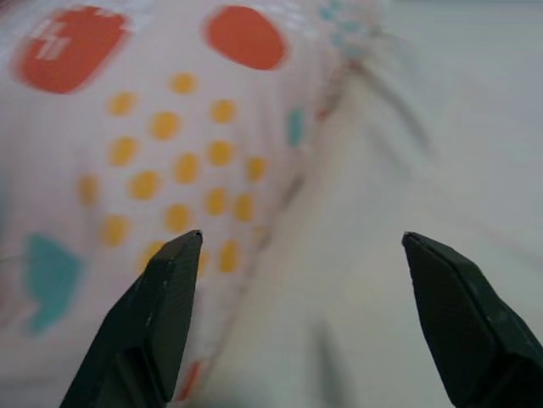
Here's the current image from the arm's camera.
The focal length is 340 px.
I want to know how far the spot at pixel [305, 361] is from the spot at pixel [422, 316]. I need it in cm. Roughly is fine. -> 12
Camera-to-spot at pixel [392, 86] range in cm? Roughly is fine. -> 43
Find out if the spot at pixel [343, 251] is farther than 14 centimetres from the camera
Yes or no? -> yes
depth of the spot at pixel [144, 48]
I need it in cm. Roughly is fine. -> 18
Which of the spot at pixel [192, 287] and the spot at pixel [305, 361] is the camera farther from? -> spot at pixel [305, 361]
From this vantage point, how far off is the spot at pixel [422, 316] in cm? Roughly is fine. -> 10
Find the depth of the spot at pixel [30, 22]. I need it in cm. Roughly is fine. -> 18
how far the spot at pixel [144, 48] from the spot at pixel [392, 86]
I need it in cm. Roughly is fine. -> 33
